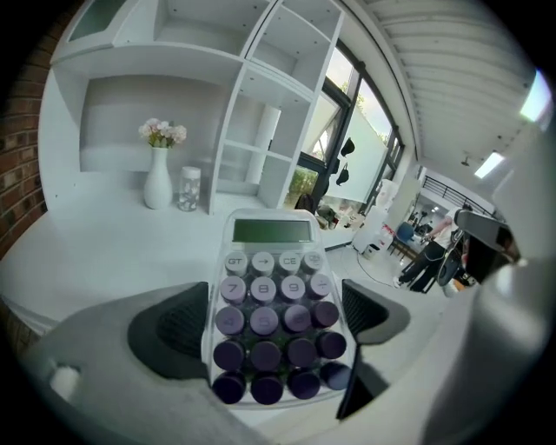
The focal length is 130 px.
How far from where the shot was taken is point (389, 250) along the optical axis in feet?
8.843

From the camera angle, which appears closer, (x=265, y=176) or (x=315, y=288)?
(x=315, y=288)

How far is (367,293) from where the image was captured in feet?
0.232

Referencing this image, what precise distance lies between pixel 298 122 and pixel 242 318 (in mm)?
585

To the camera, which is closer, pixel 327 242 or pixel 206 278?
pixel 206 278

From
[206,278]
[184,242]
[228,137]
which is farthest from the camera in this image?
[228,137]

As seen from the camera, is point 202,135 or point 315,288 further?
point 202,135

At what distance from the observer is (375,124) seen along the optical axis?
1.538 meters

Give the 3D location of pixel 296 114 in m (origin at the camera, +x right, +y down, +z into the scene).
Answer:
(0.079, -0.428, 0.446)

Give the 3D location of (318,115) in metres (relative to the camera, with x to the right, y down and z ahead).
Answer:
(0.445, -1.131, 1.165)

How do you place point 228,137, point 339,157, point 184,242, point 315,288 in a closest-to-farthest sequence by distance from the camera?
point 315,288
point 184,242
point 228,137
point 339,157

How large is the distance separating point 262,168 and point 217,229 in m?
0.503

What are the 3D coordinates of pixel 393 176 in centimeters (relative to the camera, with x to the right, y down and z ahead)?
(300.7, -112.2, 262.8)

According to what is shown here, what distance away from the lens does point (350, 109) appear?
1.094 m

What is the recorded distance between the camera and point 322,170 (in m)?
1.407

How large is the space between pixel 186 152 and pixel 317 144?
1.403 meters

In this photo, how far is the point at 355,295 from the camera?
0.255 ft

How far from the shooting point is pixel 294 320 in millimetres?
69

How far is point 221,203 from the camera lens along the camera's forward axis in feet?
1.731

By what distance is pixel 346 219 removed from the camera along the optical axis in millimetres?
1911

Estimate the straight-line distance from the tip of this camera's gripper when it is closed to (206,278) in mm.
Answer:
196

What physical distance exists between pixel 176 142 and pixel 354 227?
2.407 m

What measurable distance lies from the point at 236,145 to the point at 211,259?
0.328m

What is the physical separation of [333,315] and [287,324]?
3.1 centimetres

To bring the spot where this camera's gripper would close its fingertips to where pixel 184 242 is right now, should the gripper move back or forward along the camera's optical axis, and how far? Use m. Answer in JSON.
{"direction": "forward", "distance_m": 0.175}

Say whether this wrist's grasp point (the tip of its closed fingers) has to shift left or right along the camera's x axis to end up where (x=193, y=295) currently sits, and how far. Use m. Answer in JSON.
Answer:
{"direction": "left", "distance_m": 0.063}

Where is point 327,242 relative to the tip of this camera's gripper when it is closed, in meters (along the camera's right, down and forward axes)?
(0.660, 0.250, 1.571)
